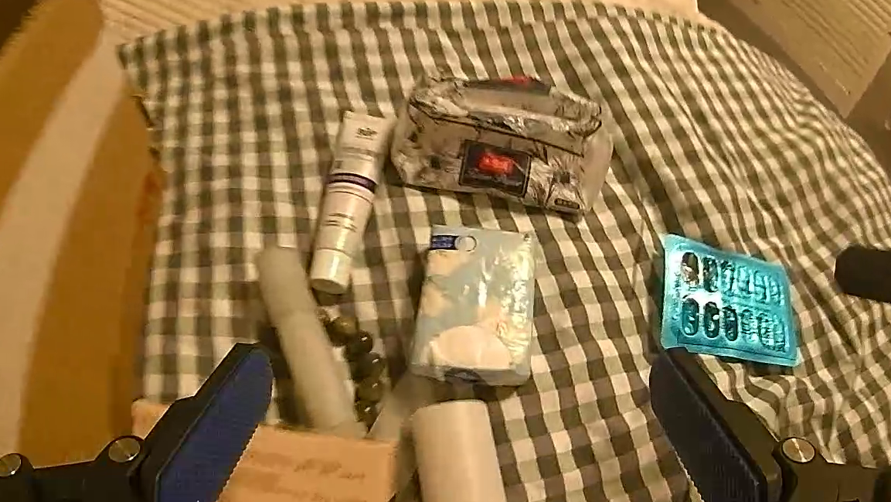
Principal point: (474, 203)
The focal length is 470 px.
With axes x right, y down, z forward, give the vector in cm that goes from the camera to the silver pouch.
(2.2, -3.4, 26.1)
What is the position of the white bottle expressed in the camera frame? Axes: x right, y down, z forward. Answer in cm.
(-0.1, 9.6, 16.0)
